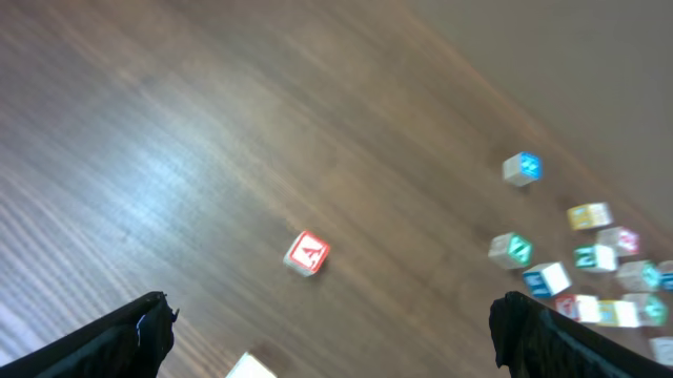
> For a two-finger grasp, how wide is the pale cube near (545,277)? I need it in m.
Close to 0.04 m.
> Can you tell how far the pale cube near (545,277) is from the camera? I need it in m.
About 0.38 m from the camera.
